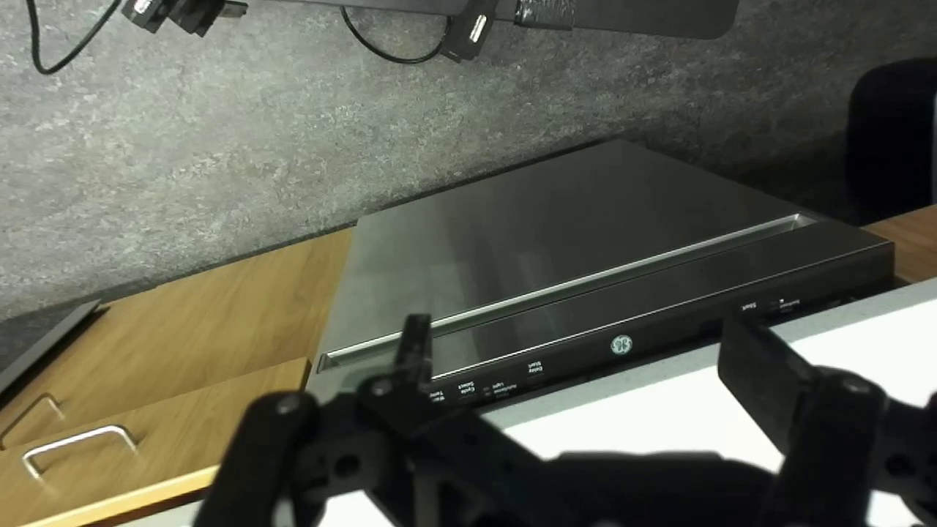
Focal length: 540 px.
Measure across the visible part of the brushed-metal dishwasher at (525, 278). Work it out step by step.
True size ≈ 56.6 cm
Opposite edges: (322, 338), (789, 202)
Size in the image = √((789 - 322)² + (338 - 202)²) = 486 px
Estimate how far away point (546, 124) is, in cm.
123.3
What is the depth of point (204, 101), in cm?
113.7
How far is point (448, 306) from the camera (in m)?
0.63
